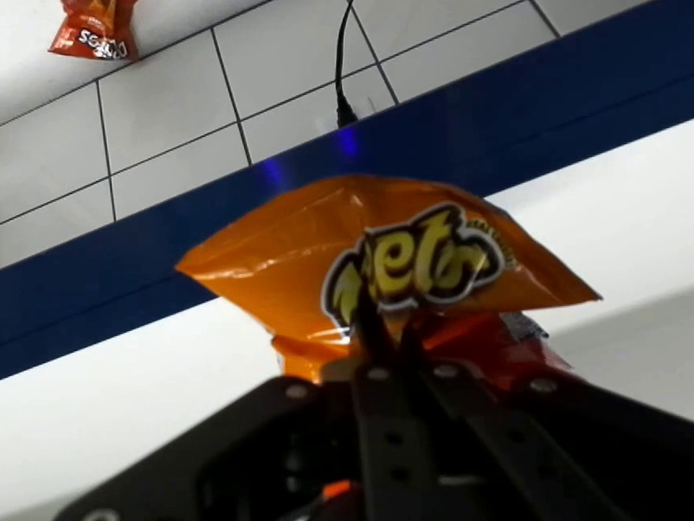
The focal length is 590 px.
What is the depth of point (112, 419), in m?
0.41
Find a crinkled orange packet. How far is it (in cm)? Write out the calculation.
Pixel: (407, 238)
Endpoints: (358, 176), (401, 330)
Apparent size = sqrt((401 - 358)^2 + (330 - 176)^2) = 160 px
Actual size: about 4.1 cm
Distance from the camera = focal length * actual size / apparent size = 590 * 4.1 / 160 = 15.1 cm
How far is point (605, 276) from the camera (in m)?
0.39
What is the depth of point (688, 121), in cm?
25.9
